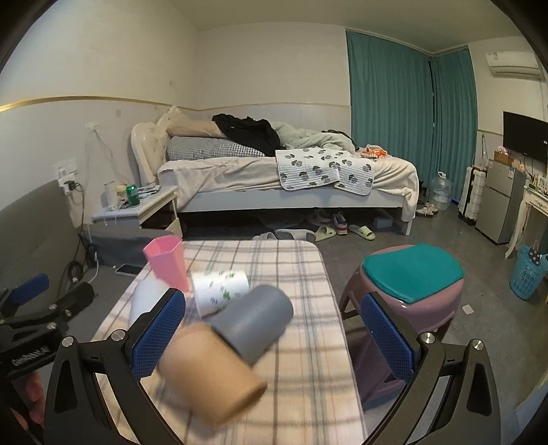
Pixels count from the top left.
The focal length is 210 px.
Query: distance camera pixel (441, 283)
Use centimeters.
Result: 37.2 centimeters.
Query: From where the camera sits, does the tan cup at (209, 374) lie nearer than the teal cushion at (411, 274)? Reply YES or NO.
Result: YES.
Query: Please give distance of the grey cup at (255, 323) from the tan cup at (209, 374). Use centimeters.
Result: 8.7 centimeters.
